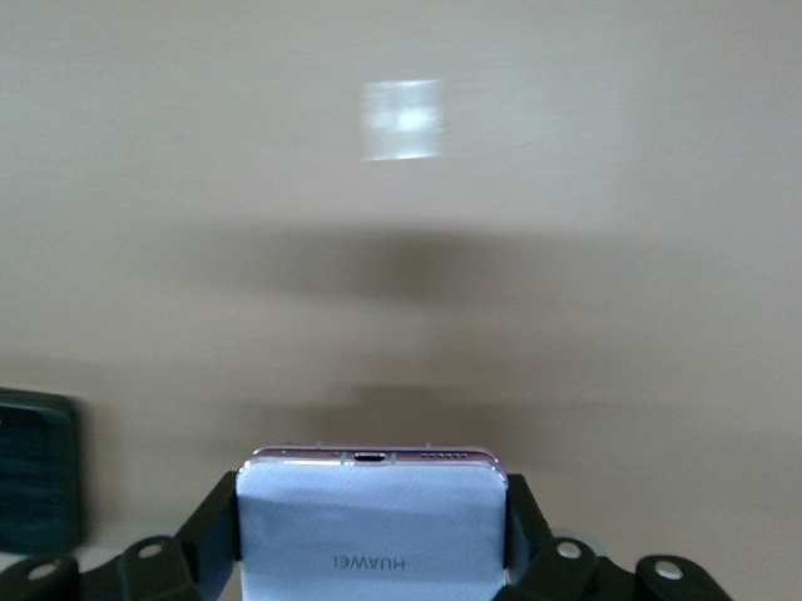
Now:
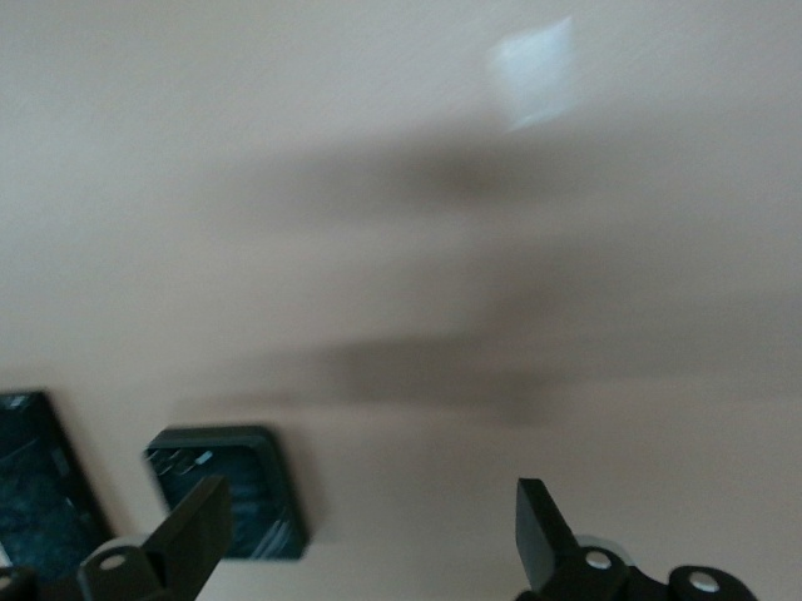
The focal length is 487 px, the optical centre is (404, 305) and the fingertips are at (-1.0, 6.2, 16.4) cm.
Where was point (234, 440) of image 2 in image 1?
[30, 408]
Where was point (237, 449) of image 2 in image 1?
[25, 416]
